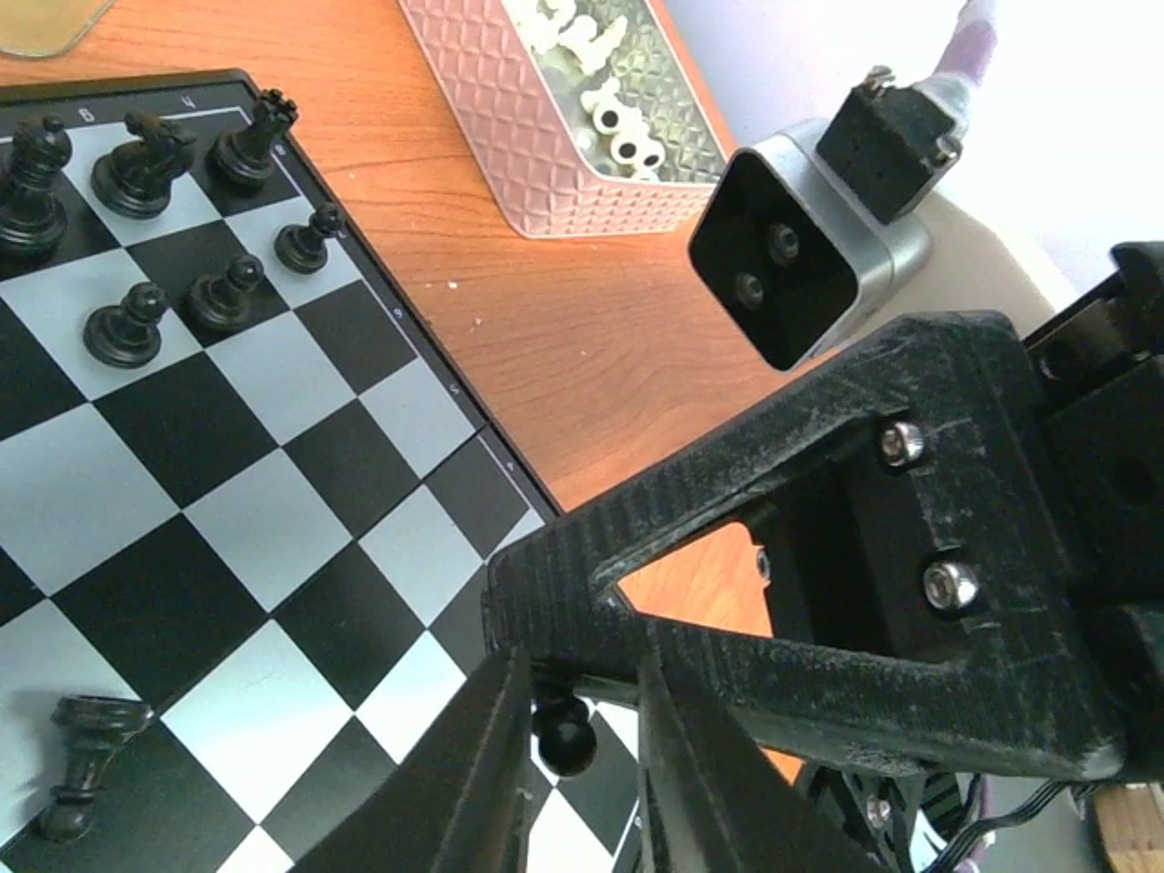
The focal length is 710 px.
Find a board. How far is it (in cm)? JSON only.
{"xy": [251, 522], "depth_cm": 17.6}
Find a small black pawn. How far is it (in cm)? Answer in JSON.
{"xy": [99, 726], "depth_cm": 12.9}
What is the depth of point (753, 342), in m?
0.17
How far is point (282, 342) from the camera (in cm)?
20.3
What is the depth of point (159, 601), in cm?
15.5
